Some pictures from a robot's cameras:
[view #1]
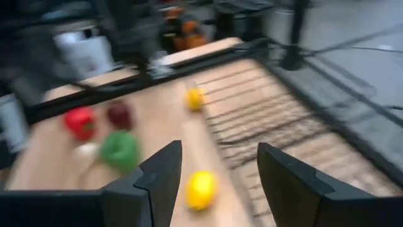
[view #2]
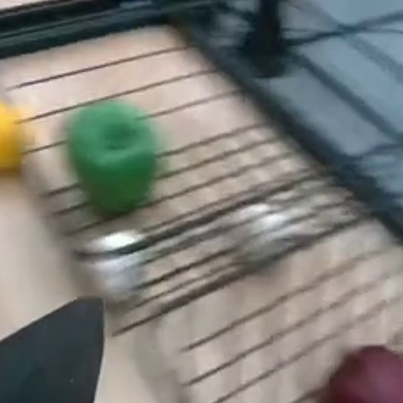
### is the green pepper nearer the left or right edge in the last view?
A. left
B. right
A

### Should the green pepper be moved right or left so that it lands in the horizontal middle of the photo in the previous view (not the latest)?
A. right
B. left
A

